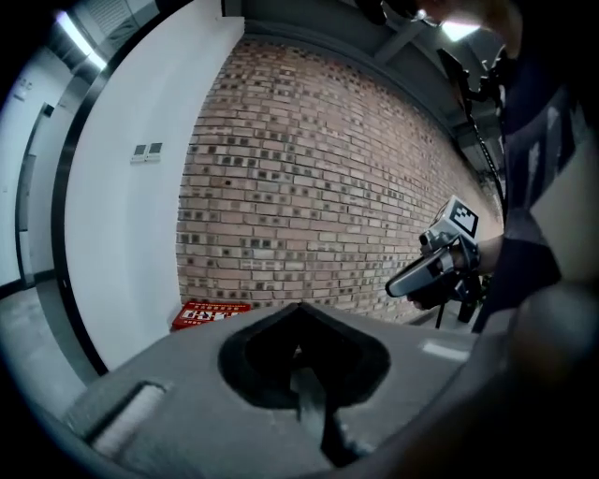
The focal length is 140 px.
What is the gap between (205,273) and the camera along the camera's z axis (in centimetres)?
66.9

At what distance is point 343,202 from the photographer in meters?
0.848

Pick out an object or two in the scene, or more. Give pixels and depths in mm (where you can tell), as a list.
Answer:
- white wall (122, 233)
- red box (208, 313): 579 mm

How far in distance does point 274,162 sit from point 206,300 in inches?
34.32

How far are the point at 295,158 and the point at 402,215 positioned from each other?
0.956 m

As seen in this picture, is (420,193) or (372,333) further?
(420,193)

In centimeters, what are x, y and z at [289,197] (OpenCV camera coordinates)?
(-5.4, -20.5, 75.9)

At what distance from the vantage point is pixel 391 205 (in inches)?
38.00

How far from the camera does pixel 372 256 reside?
37.26 inches

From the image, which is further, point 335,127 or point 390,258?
point 390,258

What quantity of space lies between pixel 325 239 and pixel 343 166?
19.12 inches

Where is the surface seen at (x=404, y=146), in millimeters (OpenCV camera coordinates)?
(964, -814, 988)

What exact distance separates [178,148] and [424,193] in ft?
6.348

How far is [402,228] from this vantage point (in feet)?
3.339

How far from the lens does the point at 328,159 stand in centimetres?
80.0

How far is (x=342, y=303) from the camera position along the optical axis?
2.991ft

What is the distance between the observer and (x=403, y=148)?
0.985 m

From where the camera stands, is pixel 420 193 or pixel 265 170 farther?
pixel 420 193
